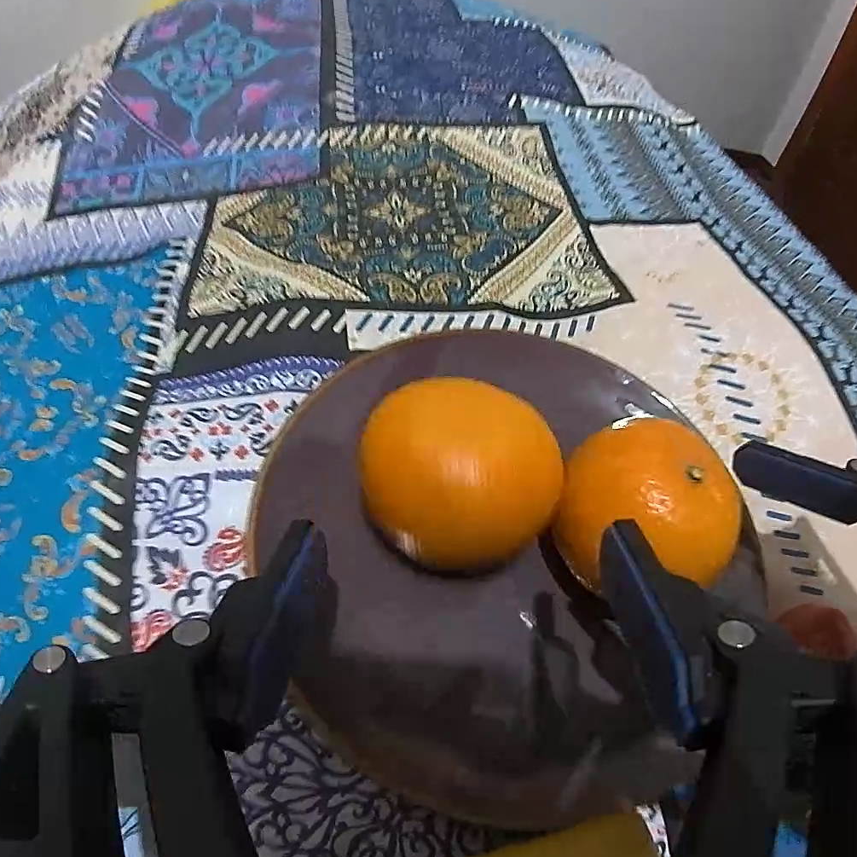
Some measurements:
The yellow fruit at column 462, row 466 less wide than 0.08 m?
yes

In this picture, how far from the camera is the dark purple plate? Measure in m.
0.147 m

